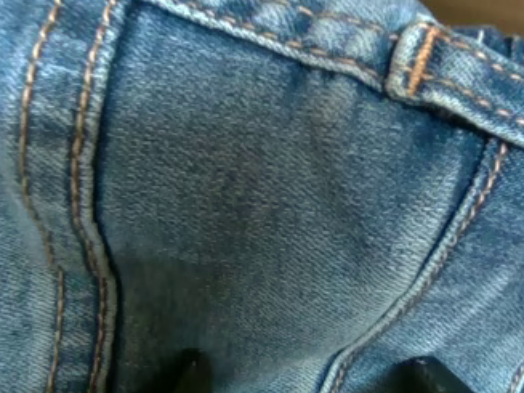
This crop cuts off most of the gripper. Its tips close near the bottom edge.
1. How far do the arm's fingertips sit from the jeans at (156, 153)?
~0.049 metres
